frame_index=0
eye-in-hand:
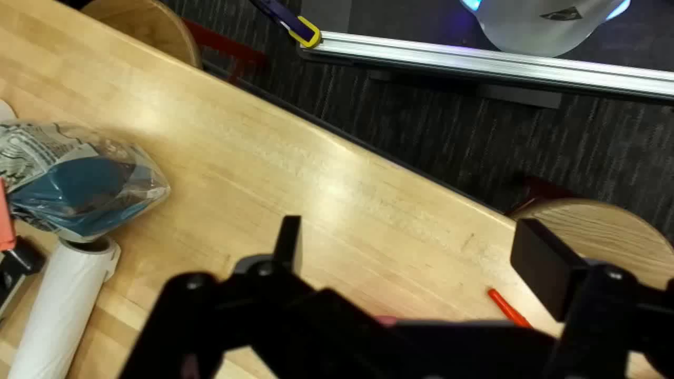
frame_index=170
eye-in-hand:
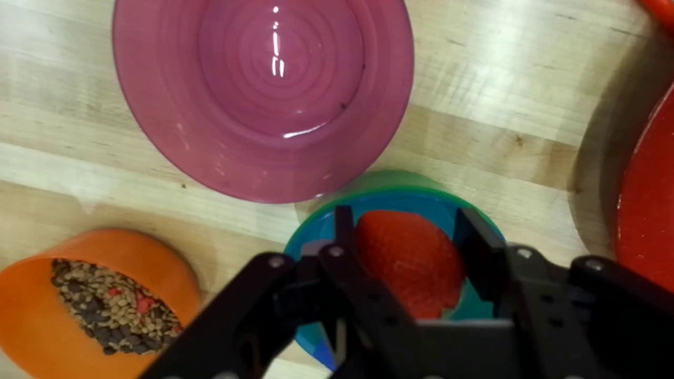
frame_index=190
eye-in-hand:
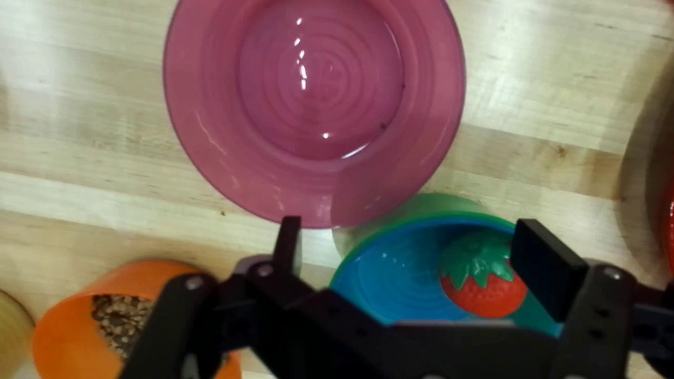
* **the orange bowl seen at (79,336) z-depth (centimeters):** 25.1
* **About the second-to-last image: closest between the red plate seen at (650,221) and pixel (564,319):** pixel (564,319)
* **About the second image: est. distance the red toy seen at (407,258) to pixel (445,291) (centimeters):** 1.7
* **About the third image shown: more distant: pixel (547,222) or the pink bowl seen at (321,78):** pixel (547,222)
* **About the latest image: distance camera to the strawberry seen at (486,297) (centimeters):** 18.2
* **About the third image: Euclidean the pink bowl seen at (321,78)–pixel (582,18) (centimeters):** 12.6
